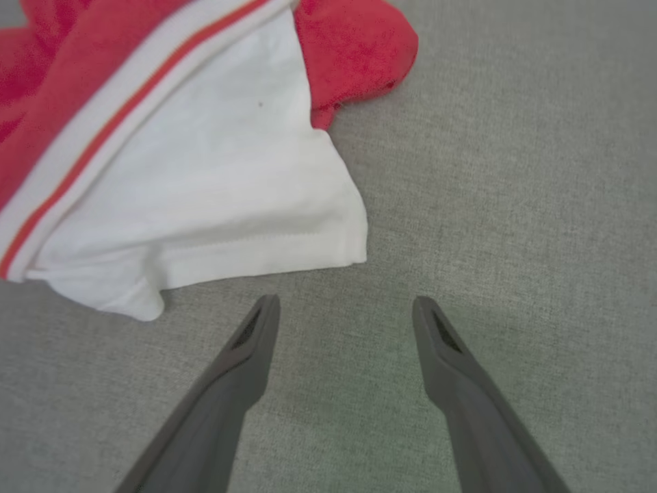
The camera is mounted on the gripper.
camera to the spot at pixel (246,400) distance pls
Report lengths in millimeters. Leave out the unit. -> 81
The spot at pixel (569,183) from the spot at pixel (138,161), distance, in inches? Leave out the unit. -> 8.4
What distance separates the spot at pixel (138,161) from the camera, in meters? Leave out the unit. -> 0.133
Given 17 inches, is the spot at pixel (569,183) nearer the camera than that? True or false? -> True
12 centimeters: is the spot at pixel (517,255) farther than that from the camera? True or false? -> True
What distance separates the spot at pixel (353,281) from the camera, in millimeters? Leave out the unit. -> 163
